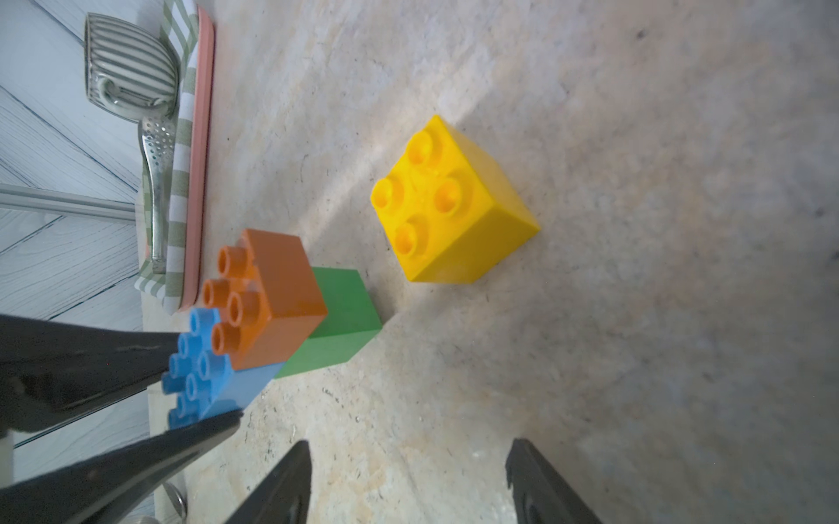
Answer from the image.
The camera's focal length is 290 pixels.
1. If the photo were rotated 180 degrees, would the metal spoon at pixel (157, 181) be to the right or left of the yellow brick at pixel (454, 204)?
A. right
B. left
A. right
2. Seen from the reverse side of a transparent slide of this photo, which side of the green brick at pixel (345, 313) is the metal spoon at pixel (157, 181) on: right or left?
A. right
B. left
A. right
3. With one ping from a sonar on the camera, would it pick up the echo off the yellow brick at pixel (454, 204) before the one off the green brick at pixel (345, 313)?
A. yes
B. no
A. yes
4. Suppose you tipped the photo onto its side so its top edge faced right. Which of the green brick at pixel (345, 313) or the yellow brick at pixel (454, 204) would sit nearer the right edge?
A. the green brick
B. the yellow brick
B. the yellow brick
